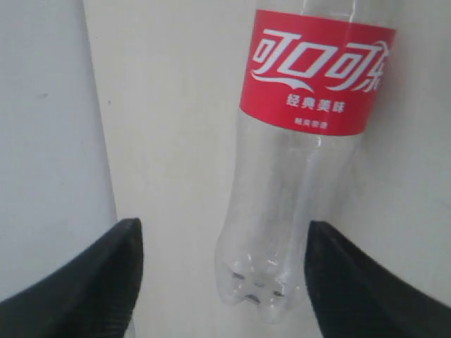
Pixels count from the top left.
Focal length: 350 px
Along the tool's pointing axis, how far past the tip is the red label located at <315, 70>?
Roughly 3.8 cm.
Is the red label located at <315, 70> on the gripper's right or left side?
Right.
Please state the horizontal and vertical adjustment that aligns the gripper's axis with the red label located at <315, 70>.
3.4 cm to the right, 5.5 cm up.
